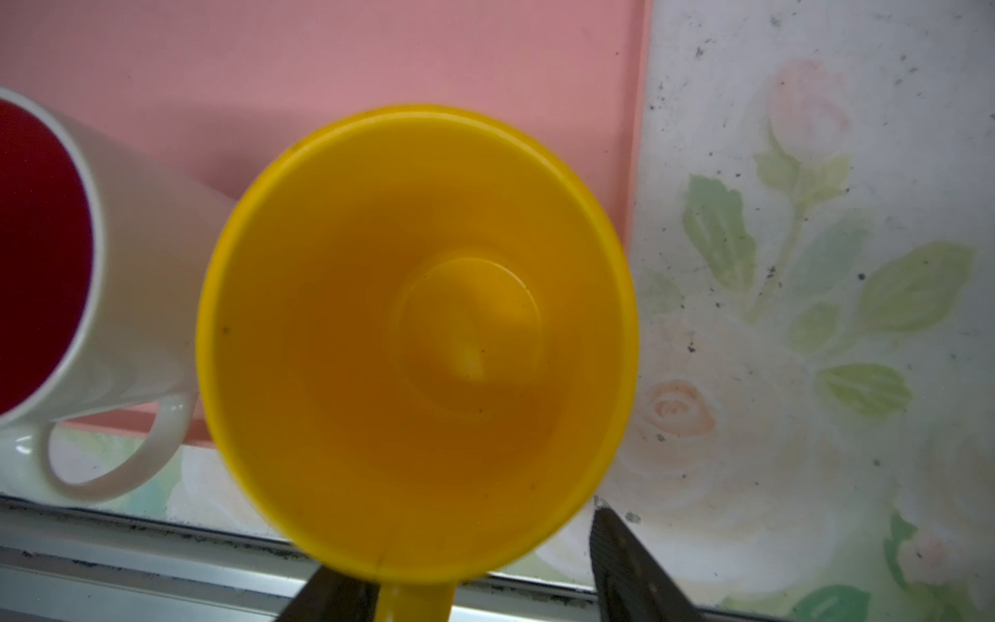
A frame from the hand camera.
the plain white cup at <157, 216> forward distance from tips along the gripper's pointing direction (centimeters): 4.2
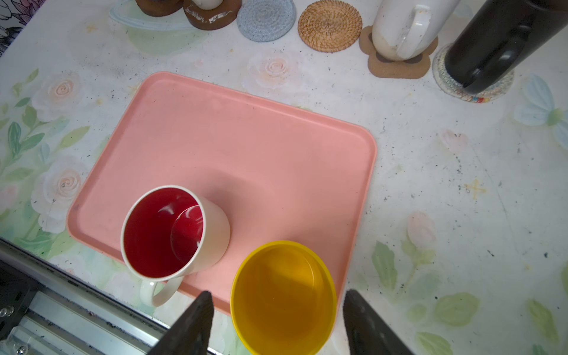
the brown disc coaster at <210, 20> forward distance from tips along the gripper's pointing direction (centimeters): 38.0
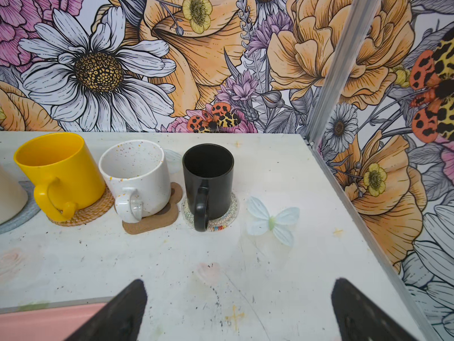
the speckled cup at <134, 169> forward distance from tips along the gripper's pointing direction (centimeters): 25.5
